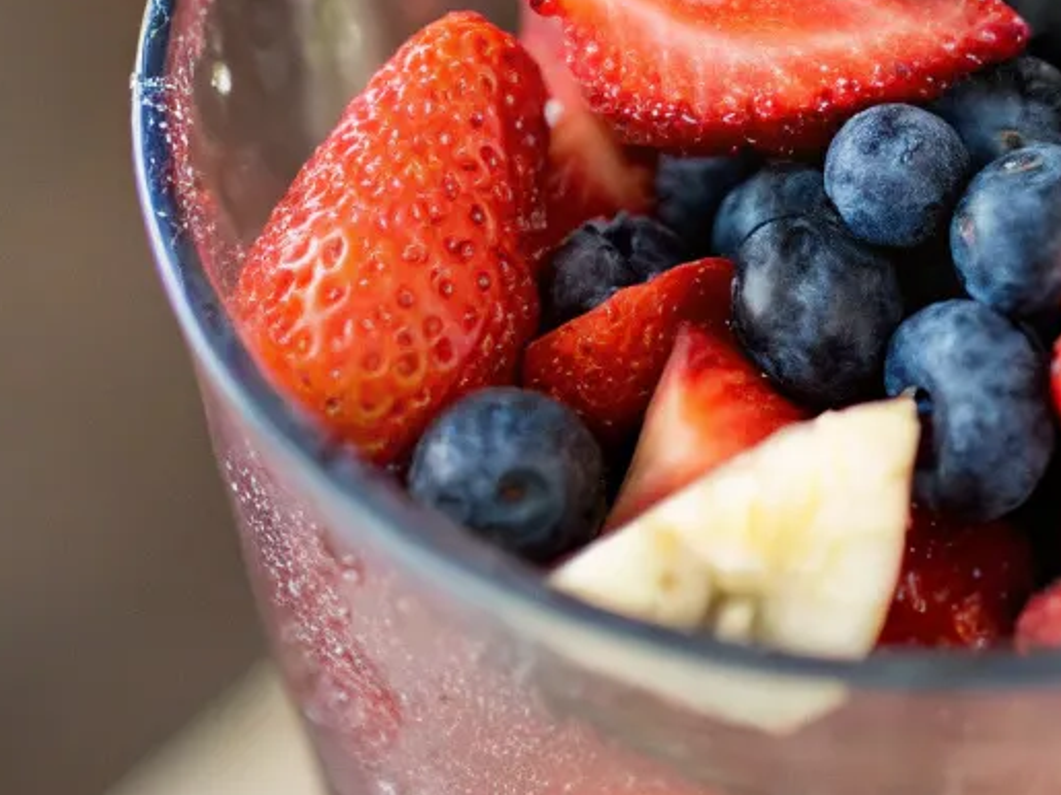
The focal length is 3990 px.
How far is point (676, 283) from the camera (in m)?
0.322
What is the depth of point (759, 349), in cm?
31.6
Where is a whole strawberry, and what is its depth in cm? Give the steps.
Position in the image: (408, 242)
Endpoints: (332, 431), (493, 23)
Span in the image = √((493 - 332)² + (431 - 23)²) = 439 px
Physical span ≈ 3.5 cm
Depth = focal length · physical span / span in the image = 3990 · 3.5 / 439 = 31.8 cm
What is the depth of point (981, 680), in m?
0.272
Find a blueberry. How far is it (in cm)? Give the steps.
Position in the image: (975, 408)
Endpoints: (950, 301), (1000, 517)
Span in the image = √((1000 - 950)² + (517 - 301)²) = 222 px
Physical span ≈ 1.7 cm
Depth = focal length · physical span / span in the image = 3990 · 1.7 / 222 = 30.6 cm
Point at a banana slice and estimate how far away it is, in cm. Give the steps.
Position in the image: (769, 559)
Endpoints: (604, 668), (915, 450)
Span in the image = √((915 - 604)² + (668 - 450)²) = 380 px
Physical span ≈ 2.8 cm
Depth = focal length · physical span / span in the image = 3990 · 2.8 / 380 = 29.4 cm
